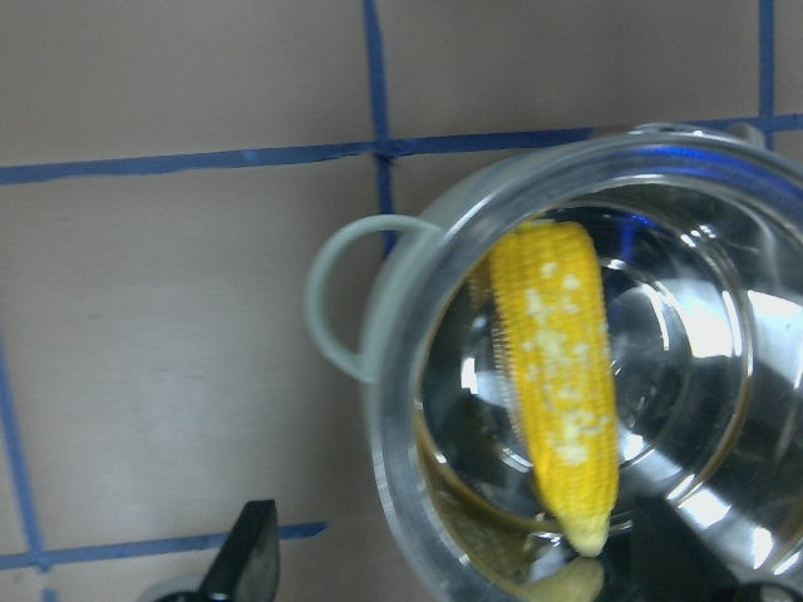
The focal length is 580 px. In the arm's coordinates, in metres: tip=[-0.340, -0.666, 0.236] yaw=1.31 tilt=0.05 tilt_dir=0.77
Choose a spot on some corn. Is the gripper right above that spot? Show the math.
Corn: pixel (545, 266)
Going straight down, the gripper lands at: (409, 344)
Error right in the image ≈ 0.068 m
Error up in the image ≈ 0.056 m
Image right, in the arm's axes = (cos(yaw), sin(yaw)) = (cos(1.31), sin(1.31)) = (0.258, 0.966)
Image up, in the arm's axes = (-sin(yaw), cos(yaw)) = (-0.966, 0.258)
Move = error right × image right + error up × image up = 0.068 × (0.258, 0.966) + 0.056 × (-0.966, 0.258) = (-0.037, 0.080) m
New position = tip + move = (-0.340, -0.666) + (-0.037, 0.080) = (-0.377, -0.586) m
Length of the move = √((-0.037)² + 0.080²) = 0.088 m
Lined up (within 0.02 m)? 0.088 ≥ 0.02, so no
